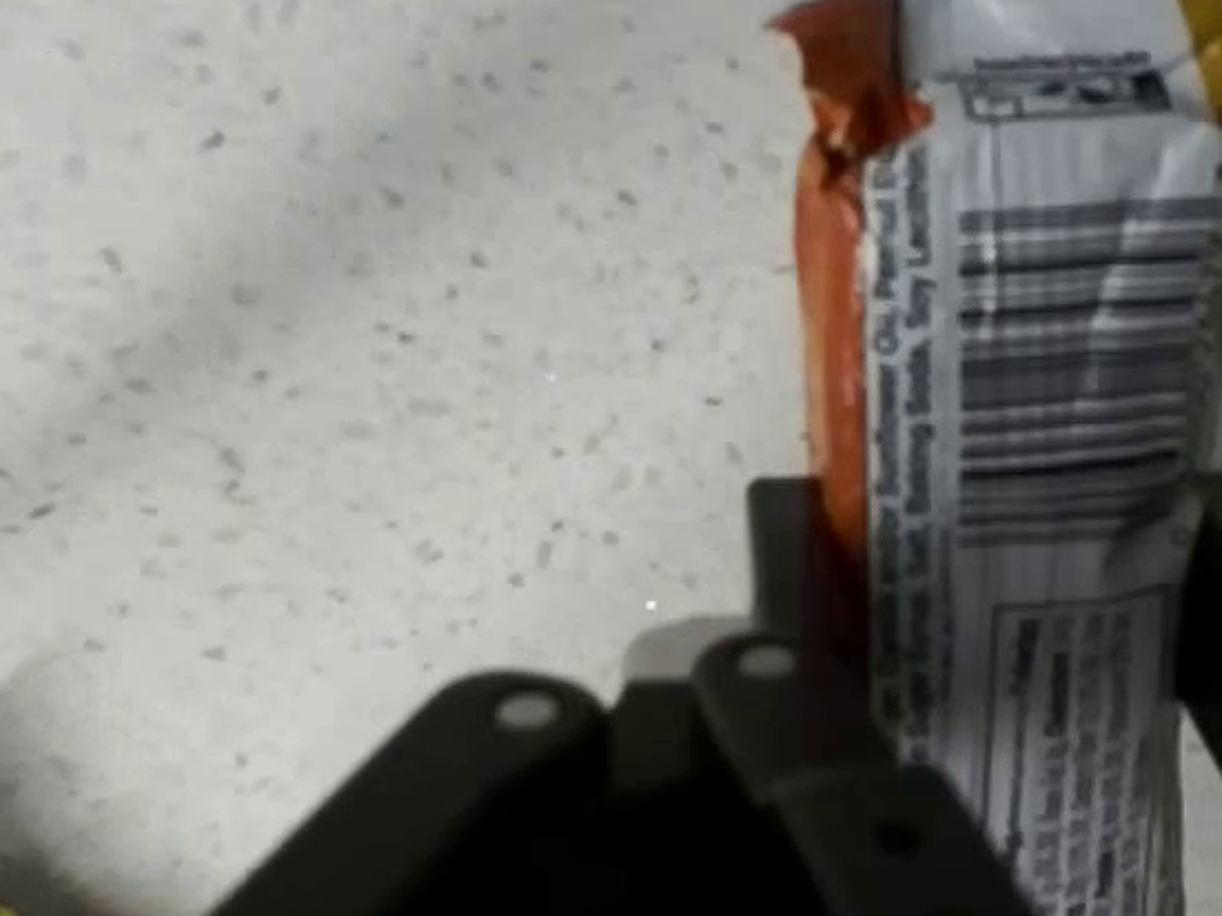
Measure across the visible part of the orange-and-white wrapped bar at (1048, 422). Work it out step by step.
Physical size ≈ 3.7 cm
Opposite edges: (806, 397), (1212, 439)
Apparent size = √((1212 − 806)² + (439 − 397)²) = 408 px
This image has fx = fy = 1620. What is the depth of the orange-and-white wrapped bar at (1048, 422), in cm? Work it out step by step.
Depth = focal length × physical size / apparent size = 1620 × 3.7 / 408 = 14.7 cm
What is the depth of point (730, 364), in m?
0.234
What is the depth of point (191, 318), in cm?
22.2
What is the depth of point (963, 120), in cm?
13.6
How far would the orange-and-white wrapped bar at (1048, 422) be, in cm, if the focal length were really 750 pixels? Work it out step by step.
Depth = focal length × physical size / apparent size = 750 × 3.7 / 408 = 6.8 cm
